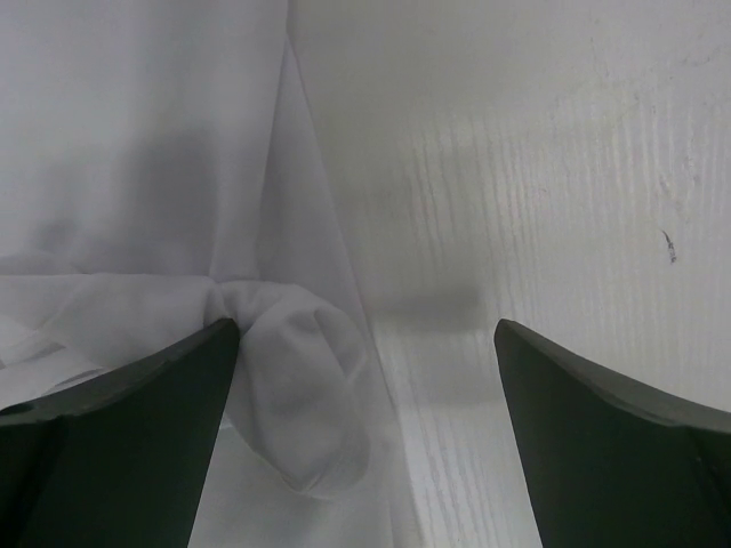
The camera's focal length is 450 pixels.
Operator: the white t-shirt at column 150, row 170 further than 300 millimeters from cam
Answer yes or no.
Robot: no
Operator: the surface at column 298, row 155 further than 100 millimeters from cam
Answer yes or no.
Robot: yes
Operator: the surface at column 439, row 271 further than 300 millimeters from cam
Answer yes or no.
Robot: no
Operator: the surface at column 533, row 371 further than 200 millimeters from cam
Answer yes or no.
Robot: no
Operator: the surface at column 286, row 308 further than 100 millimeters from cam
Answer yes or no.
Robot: yes
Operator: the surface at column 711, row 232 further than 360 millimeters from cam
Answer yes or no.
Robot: no
